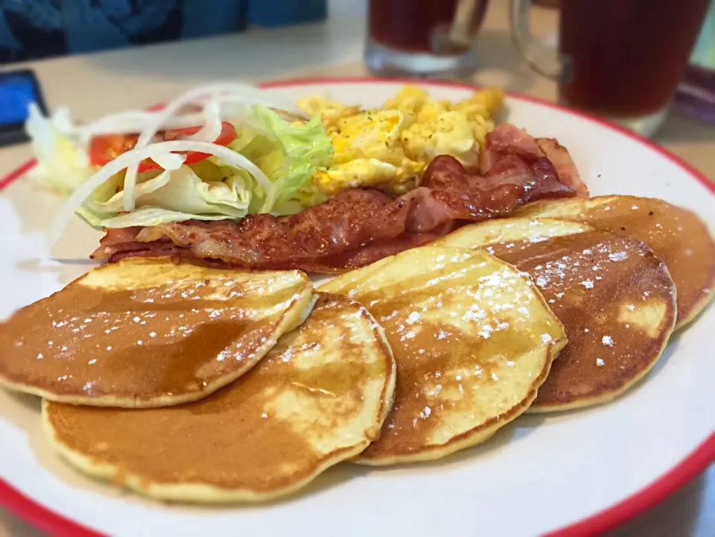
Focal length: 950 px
Q: how far away is the shredded onion @ (138, 158) from the camera in this shot
1. 21.9 centimetres
2. 34.3 centimetres
3. 53.5 centimetres
4. 83.7 centimetres
A: 2.
Q: how far away is the pancake @ (248, 420) from the camera in this shot
1. 40.8 centimetres
2. 27.0 centimetres
3. 61.6 centimetres
A: 2.
Q: how far away is the crispy bacon @ (357, 219) from the camera in this shot
1. 34.5 centimetres
2. 17.0 centimetres
A: 1.
Q: how far away is the tomato slice @ (128, 142) from the camera in this shot
1. 36.3 centimetres
2. 75.5 centimetres
A: 1.
